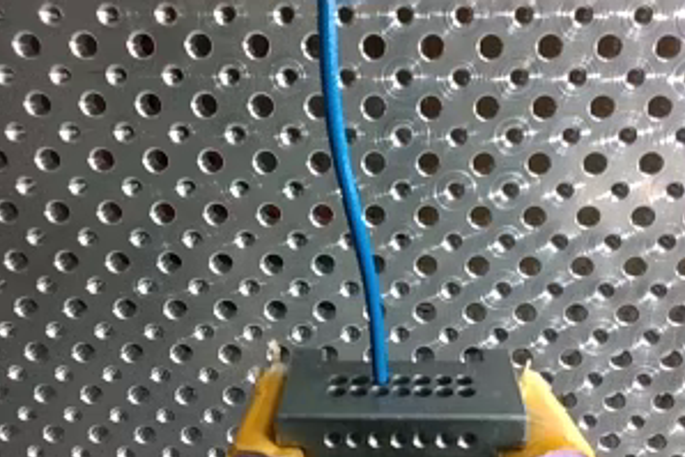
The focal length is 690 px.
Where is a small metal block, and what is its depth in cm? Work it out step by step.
Pixel: (444, 416)
Edges: (279, 407), (525, 410)
Apparent size = √((525 - 279)² + (410 - 407)²) = 246 px
Real size ≈ 4.0 cm
Depth = focal length · real size / apparent size = 690 · 4.0 / 246 = 11.2 cm
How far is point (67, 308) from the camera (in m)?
0.280
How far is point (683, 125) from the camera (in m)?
0.247
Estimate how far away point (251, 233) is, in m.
0.265
